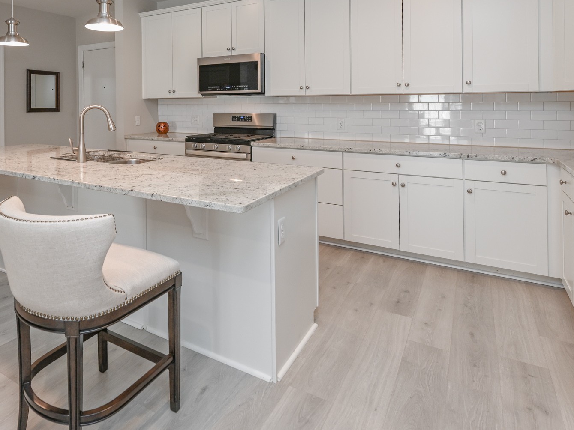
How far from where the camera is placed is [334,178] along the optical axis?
12.6 ft

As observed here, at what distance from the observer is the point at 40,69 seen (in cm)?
547

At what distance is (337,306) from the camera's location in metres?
2.77

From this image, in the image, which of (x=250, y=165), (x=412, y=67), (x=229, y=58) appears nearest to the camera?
(x=250, y=165)

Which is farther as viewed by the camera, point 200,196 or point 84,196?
point 84,196

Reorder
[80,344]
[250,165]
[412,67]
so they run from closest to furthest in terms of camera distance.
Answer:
[80,344], [250,165], [412,67]

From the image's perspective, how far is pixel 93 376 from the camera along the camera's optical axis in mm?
1926

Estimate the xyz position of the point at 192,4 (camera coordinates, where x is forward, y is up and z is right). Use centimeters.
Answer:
(463, 215, -97)

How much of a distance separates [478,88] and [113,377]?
10.3 feet

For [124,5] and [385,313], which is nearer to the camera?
[385,313]

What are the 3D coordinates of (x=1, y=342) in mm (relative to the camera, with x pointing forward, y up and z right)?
(2148, -641, -1430)

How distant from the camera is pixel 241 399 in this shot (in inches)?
72.3

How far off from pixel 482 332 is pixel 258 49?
3136 mm

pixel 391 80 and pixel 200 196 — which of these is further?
pixel 391 80

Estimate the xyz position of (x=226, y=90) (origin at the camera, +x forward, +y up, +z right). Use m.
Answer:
(4.49, 1.23, -0.60)

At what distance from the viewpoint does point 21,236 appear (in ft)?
3.99

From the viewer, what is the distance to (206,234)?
2009mm

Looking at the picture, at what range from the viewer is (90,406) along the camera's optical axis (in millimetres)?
1721

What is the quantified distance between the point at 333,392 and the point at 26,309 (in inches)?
48.4

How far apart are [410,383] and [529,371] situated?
0.55 metres

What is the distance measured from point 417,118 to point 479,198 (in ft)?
3.45

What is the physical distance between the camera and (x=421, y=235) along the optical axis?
141 inches

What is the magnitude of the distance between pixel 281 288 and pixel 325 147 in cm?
205
